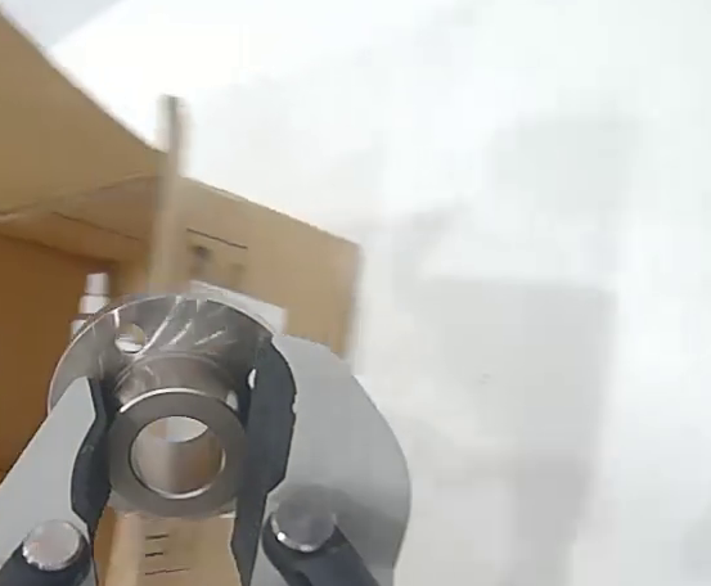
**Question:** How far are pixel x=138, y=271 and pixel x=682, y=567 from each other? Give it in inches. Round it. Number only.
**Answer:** 18

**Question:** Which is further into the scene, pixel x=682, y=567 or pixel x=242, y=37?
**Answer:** pixel x=242, y=37

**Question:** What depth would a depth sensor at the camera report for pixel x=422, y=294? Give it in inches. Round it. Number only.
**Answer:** 16

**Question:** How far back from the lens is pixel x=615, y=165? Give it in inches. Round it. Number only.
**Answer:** 14

